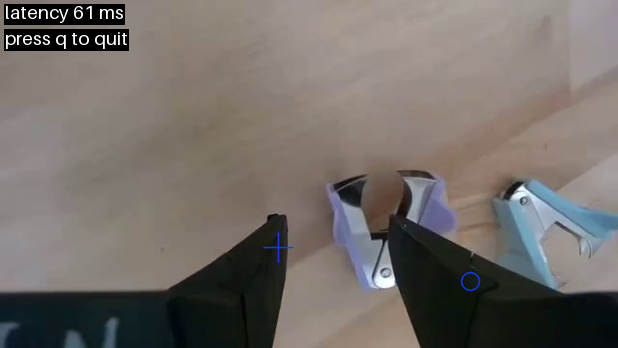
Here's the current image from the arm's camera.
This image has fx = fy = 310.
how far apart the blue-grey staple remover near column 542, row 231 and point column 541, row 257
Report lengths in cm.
about 1.3 cm
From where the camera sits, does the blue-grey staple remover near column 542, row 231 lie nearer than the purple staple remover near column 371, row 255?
no
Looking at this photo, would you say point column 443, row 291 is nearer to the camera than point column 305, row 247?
yes
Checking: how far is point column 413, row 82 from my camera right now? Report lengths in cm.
about 12.4 cm
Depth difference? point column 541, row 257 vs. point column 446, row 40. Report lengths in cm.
about 2.7 cm
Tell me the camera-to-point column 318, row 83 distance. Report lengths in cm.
about 11.1 cm
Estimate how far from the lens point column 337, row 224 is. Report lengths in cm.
about 11.7 cm
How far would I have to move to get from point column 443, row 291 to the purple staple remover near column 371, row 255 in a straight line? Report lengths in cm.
about 6.1 cm
